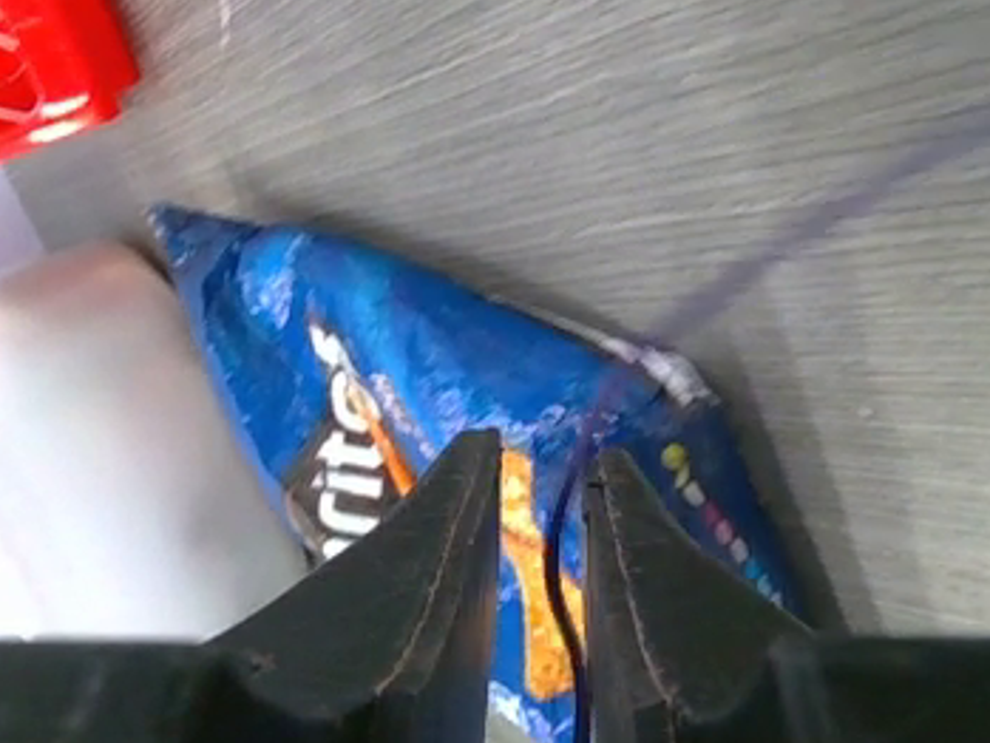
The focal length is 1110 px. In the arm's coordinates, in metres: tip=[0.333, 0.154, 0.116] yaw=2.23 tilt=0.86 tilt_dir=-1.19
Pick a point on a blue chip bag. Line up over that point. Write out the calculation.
Blue chip bag: pixel (356, 358)
Where the gripper would land: (951, 203)
Gap right in the image ≈ -0.176 m
Gap up in the image ≈ -0.131 m
Image right, in the arm's axes = (cos(yaw), sin(yaw)) = (cos(2.23), sin(2.23)) = (-0.612, 0.790)
Image up, in the arm's axes = (-sin(yaw), cos(yaw)) = (-0.790, -0.612)
Move = gap right · image right + gap up · image up = -0.176 · (-0.612, 0.790) + (-0.131) · (-0.790, -0.612) = (0.211, -0.059) m
New position = tip + move = (0.333, 0.154) + (0.211, -0.059) = (0.544, 0.095) m
Distance to move = √(0.211² + (-0.059)²) = 0.219 m
Lined up to begin with (within 0.02 m)? 0.219 ≥ 0.02, so no
